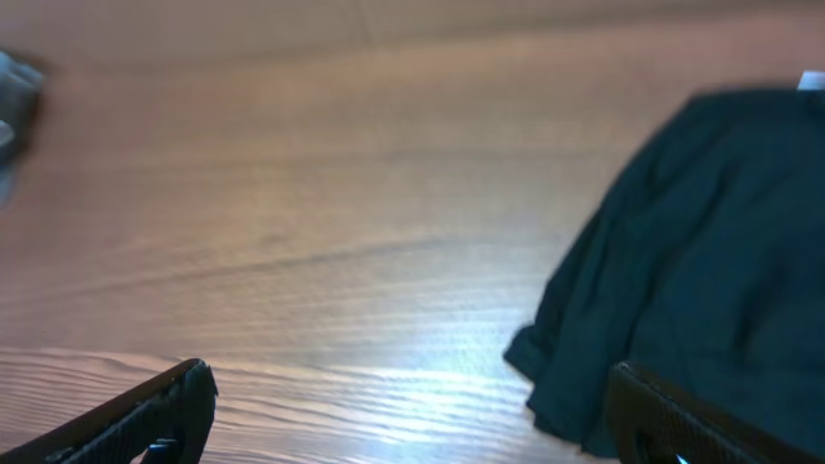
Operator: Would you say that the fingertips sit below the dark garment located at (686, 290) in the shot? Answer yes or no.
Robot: Yes.
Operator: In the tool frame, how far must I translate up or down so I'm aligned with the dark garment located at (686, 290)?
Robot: Down by 0.096 m.
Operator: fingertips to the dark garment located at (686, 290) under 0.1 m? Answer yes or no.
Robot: No.
